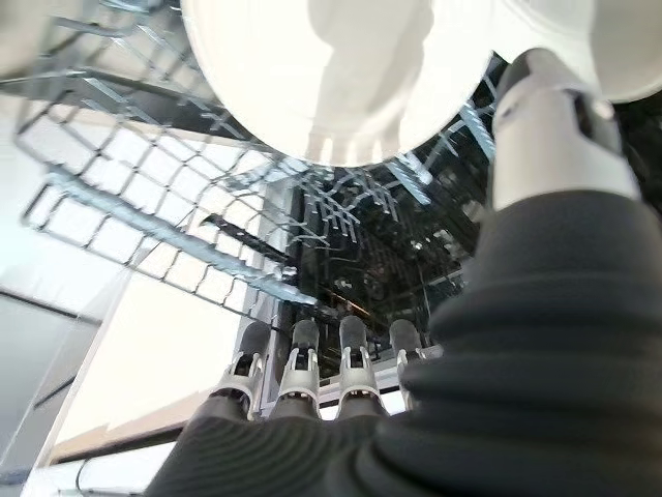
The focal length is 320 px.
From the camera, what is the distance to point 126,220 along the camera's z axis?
295mm

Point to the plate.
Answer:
[331, 72]

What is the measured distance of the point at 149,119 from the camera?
335 millimetres

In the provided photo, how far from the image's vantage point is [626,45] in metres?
0.176

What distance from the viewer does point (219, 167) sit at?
389 millimetres

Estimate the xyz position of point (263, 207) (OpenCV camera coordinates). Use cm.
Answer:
(-8.7, -6.4, 46.0)

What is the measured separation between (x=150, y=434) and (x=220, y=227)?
0.354m

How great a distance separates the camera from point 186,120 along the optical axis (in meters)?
0.345

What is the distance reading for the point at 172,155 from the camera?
37.8cm

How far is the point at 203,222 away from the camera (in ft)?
1.395

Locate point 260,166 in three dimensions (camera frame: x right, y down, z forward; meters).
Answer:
(-0.079, -0.107, 0.396)

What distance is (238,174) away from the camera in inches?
16.15
